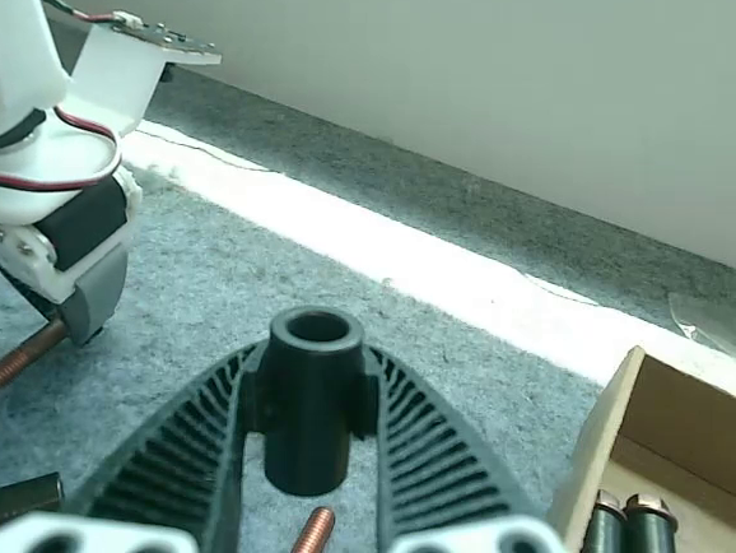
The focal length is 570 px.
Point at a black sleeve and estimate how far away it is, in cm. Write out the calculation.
Position in the image: (306, 414)
Edge pixels: (313, 307), (313, 496)
Size in the image = 496 − 307 = 189 px
True size ≈ 4.1 cm
Depth = focal length × true size ÷ size in the image = 570 × 4.1 ÷ 189 = 12.4 cm
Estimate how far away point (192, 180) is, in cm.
40.3
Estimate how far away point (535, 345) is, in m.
0.32
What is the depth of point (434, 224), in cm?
40.8
